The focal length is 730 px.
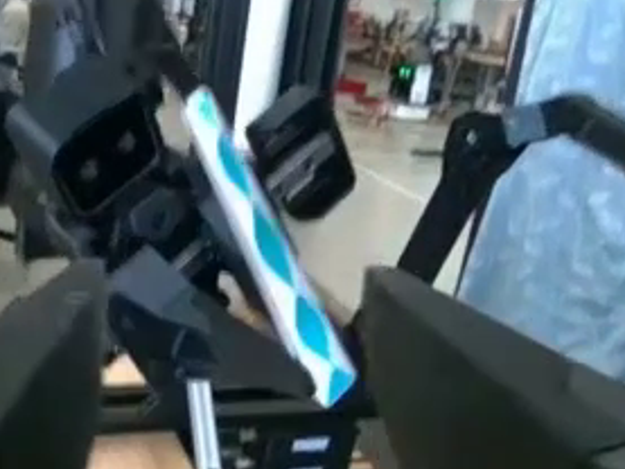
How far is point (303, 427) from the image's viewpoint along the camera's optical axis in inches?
35.64

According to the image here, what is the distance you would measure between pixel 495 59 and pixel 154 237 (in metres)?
5.552

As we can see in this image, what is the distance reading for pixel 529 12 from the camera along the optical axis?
2.543 m

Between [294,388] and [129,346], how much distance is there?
6.8 cm

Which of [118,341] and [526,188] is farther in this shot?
[526,188]

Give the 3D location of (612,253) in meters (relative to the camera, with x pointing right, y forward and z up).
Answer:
(0.815, 2.240, -0.046)

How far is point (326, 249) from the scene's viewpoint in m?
4.192

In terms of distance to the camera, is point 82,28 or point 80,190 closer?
point 80,190

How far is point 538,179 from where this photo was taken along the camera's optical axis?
2391 millimetres

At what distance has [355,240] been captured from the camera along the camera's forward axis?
4.386m

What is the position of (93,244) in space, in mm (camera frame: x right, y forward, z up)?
(-86, 279, -4)

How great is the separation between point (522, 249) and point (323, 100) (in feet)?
7.298

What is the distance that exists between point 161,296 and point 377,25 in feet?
17.619

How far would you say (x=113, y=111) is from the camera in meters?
0.262

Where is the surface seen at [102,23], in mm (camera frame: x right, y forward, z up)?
(-91, 303, 92)

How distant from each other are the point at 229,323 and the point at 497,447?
0.597 ft

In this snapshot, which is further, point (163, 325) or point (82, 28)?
point (82, 28)

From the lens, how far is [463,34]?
5448 mm

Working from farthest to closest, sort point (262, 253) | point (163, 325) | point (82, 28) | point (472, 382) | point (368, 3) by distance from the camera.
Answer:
point (368, 3)
point (82, 28)
point (163, 325)
point (262, 253)
point (472, 382)

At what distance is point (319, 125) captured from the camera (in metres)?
0.320

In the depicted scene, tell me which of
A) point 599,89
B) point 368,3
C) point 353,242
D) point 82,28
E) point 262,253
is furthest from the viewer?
point 368,3

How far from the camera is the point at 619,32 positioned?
2.246 m

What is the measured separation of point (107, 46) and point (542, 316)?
226.1cm
